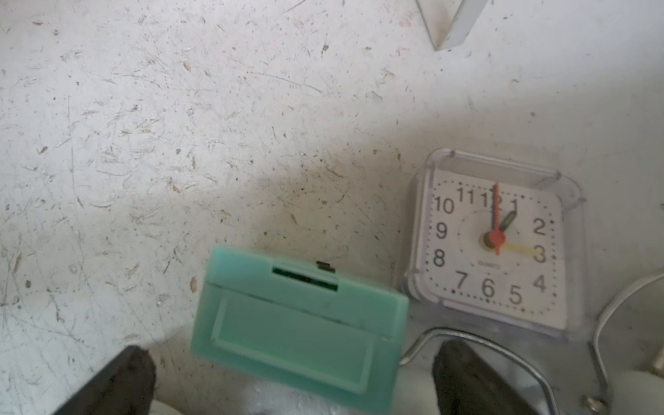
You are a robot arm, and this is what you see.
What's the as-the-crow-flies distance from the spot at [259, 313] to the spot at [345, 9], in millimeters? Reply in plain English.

Straight-line distance, the spot at [259, 313] to the spot at [345, 9]: 164 mm.

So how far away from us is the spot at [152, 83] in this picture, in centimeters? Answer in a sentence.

The spot at [152, 83] lies at roughly 17.6 cm from the camera.

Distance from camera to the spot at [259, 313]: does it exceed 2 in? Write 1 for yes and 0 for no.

1

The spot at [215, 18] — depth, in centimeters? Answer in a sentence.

The distance between the lens and the spot at [215, 18] is 18.4 cm.

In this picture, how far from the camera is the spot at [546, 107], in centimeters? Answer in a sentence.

From where the picture was taken, the spot at [546, 107] is about 17.9 cm away.

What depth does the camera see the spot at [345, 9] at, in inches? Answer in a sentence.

The camera sees the spot at [345, 9] at a depth of 7.3 in.

